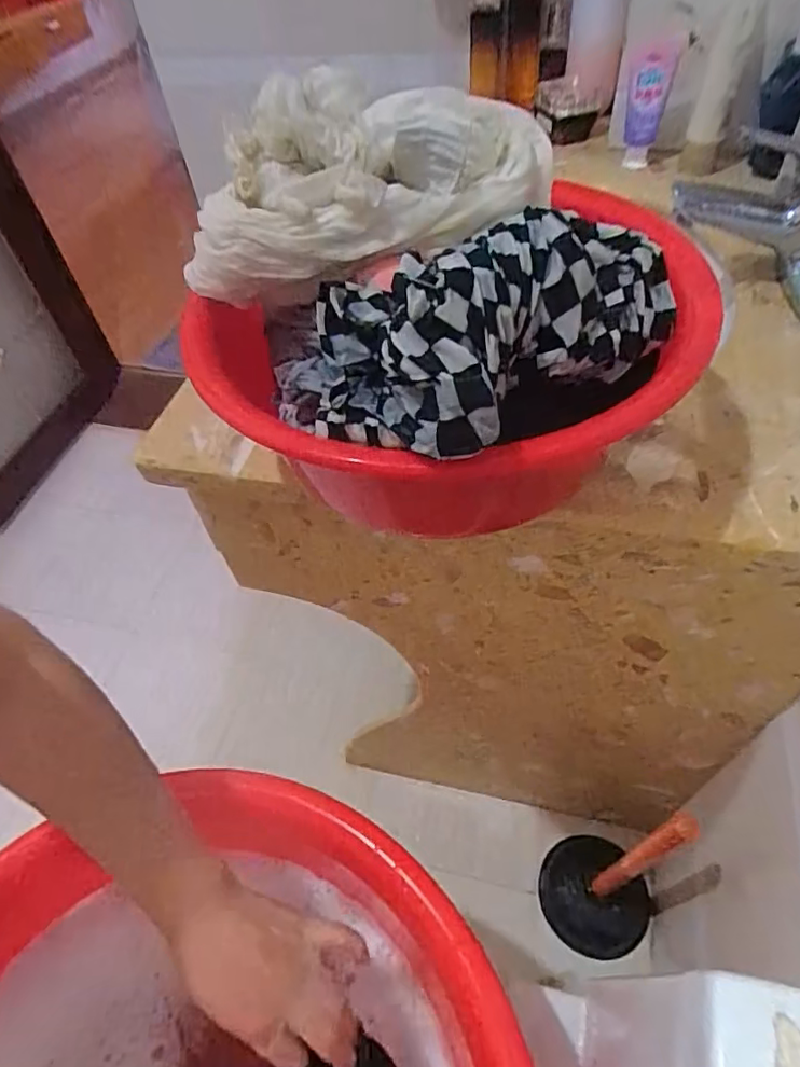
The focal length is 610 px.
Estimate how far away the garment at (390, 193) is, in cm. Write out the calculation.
Endpoints: (183, 271), (547, 135)
Actual size ≈ 22.6 cm
Apparent size = √((547 − 183)² + (271 − 135)²) = 389 px
Depth = focal length × actual size ÷ apparent size = 610 × 22.6 ÷ 389 = 35.4 cm
